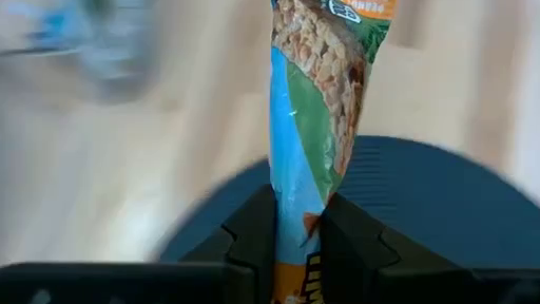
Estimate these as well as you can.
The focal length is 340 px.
Operator: What distance is pixel (439, 200) from the camera at? [centimetres] Return JSON.
Robot: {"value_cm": 26.8}
Operator: What distance is pixel (434, 67) from the camera at? [centimetres] Return JSON.
Robot: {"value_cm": 29.1}
Operator: What distance is pixel (145, 91) from the camera at? [centimetres] Return JSON.
Robot: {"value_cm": 27.0}
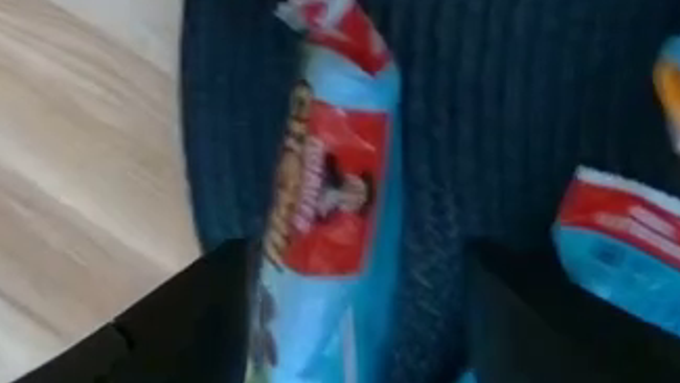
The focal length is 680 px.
Operator: What distance is pixel (57, 168) from the camera at? [centimetres] Return JSON.
Robot: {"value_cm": 16.7}
Operator: What distance is pixel (289, 358) from the camera at? [centimetres] Return JSON.
Robot: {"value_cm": 13.0}
Operator: What distance is pixel (603, 15) from the camera at? [centimetres] Return JSON.
Robot: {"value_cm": 13.6}
